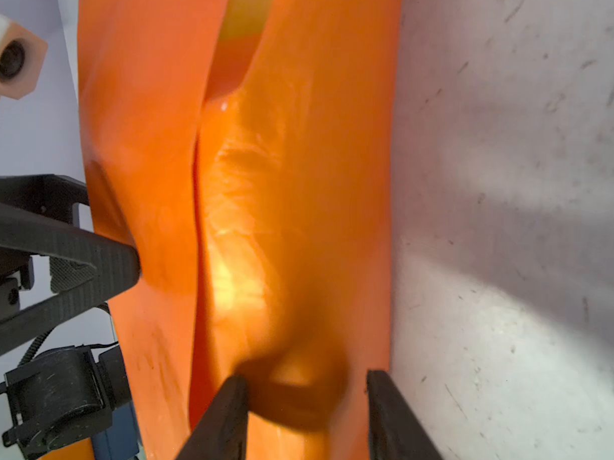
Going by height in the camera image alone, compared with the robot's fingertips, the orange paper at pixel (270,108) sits higher.
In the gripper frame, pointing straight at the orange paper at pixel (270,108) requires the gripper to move up.
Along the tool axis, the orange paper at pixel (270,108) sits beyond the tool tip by 0.6 in.
